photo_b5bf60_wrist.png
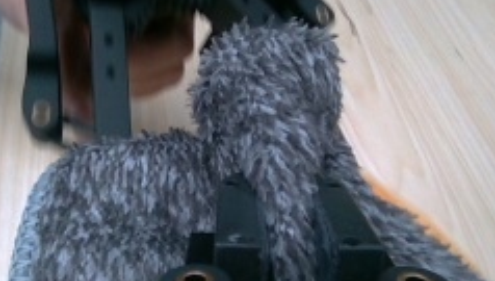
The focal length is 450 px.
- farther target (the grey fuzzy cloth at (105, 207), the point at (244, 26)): The point at (244, 26)
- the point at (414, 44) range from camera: 372 mm
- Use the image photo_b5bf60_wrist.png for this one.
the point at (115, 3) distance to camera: 142 mm
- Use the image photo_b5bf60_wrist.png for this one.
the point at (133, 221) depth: 96 mm
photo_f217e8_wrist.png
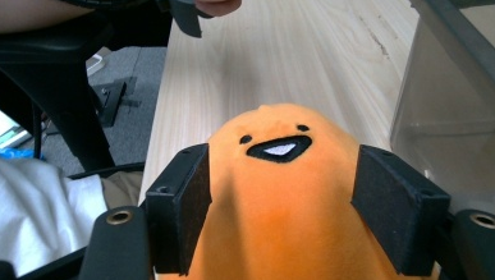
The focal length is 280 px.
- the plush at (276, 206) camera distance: 100 mm
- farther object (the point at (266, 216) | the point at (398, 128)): The point at (398, 128)
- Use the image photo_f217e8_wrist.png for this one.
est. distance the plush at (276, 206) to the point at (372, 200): 33 mm
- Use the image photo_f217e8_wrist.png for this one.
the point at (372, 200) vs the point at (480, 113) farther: The point at (480, 113)
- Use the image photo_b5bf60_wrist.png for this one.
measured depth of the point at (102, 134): 124 mm
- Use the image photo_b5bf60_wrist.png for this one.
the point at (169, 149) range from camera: 108 mm
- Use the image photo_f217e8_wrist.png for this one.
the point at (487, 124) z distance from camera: 116 mm
